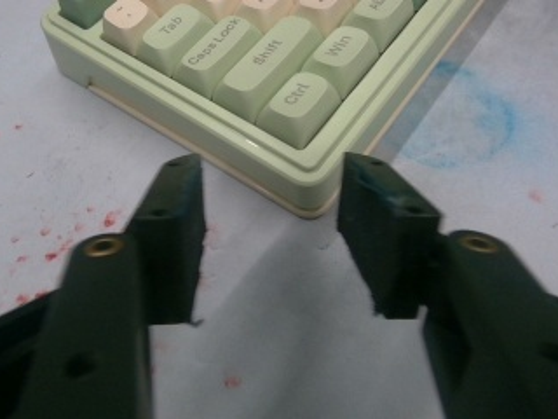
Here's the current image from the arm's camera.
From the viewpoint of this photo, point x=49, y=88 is 0.174 meters away.
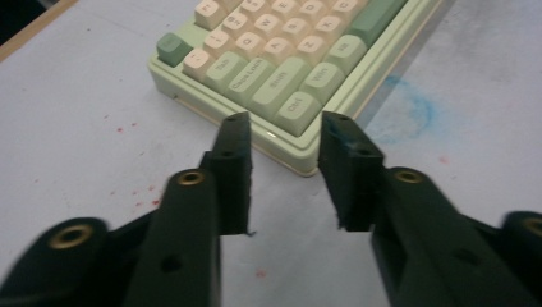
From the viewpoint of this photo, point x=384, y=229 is 0.078 meters away.
